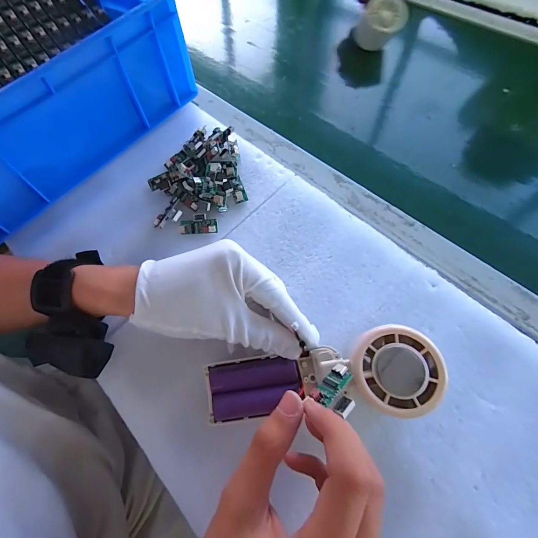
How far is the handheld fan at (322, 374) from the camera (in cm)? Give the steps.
Opposite edges: (205, 377), (446, 371)
Actual span ≈ 16.7 cm
Apparent span = √((446 − 205)² + (377 − 371)²) = 241 px
Focal length ≈ 330 px
Distance = focal length × actual span / apparent span = 330 × 16.7 / 241 = 22.9 cm
